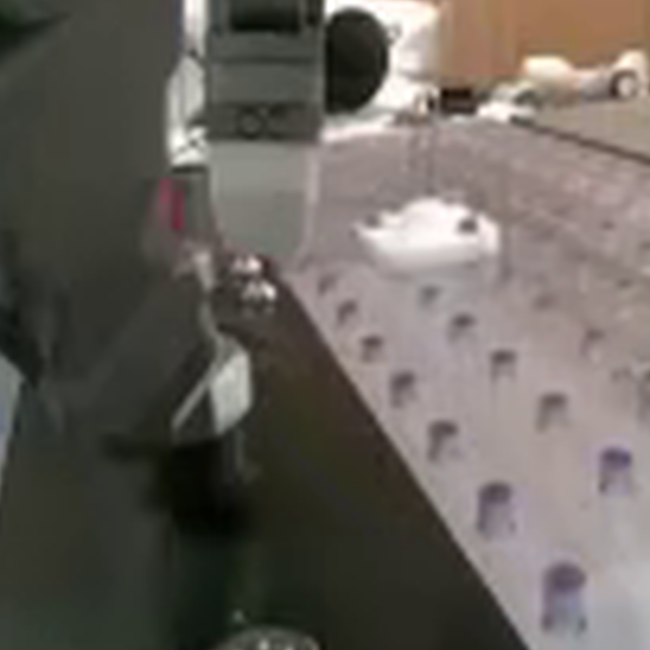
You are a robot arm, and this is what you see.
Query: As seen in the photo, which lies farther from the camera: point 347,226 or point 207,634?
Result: point 347,226
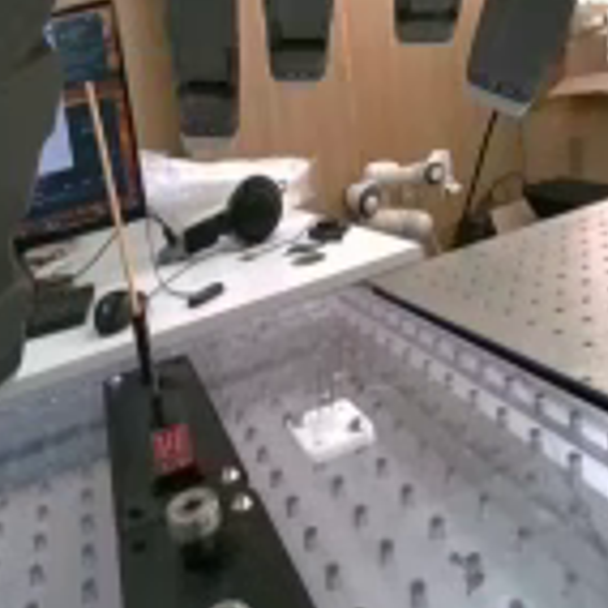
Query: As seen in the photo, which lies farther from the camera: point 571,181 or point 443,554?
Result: point 571,181
